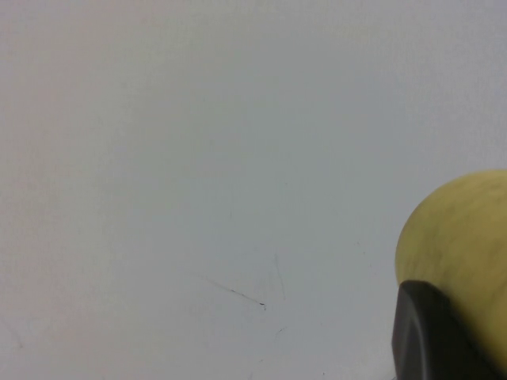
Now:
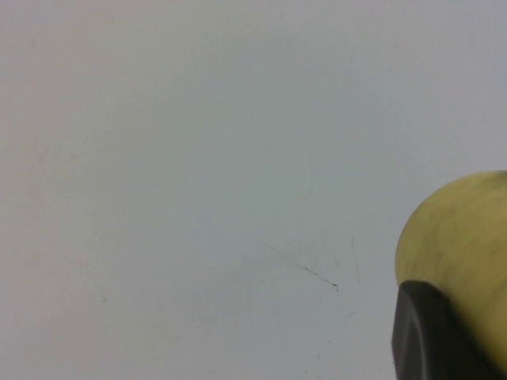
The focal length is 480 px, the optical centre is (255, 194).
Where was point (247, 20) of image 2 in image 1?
[152, 50]
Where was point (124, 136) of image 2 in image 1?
[28, 170]
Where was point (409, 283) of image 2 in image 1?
on the gripper
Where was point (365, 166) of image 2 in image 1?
[276, 188]
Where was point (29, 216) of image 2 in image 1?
out of view
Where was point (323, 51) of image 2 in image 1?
[229, 79]
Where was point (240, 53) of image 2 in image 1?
[147, 82]
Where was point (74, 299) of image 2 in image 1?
out of view
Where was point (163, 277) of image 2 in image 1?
[77, 313]
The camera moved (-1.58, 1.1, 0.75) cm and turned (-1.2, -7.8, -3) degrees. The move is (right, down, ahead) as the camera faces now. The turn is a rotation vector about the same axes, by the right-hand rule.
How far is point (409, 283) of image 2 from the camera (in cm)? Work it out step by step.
In image 1: it moves with the camera, so can't triangulate
Depth ≈ 10.8 cm
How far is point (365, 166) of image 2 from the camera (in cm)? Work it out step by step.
In image 1: (276, 188)
Lens distortion: small
With the camera's turn undone = (276, 188) rotated by (1.2, 7.8, 3) degrees = (343, 181)
Shift in x = 343 - 365 = -22 px
Pixels from centre = 343 - 255 = 88 px
Depth = (focal length * move right - pixels from centre * move ahead) / shift = (480 * (-1.58) - 88 * 0.75) / (-22) = (-758.4 - 66) / (-22) = -824.4 / (-22) = 37.5 cm
